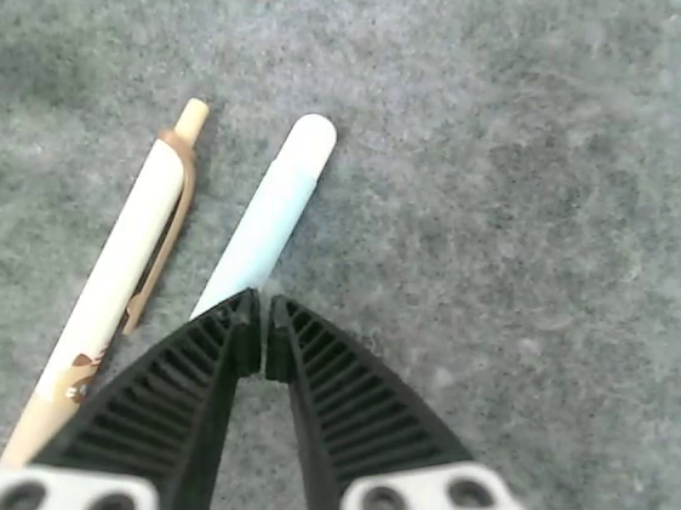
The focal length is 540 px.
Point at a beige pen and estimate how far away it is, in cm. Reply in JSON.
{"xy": [130, 262], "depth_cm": 12.8}
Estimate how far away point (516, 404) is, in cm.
13.3
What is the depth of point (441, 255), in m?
0.137
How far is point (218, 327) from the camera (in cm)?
11.3
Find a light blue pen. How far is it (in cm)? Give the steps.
Location: (270, 213)
Edge pixels: (245, 210), (290, 234)
Apparent size = √((290 - 245)² + (234 - 210)²) = 51 px
Physical size ≈ 1.2 cm
Distance from the camera = focal length × physical size / apparent size = 540 × 1.2 / 51 = 12.7 cm
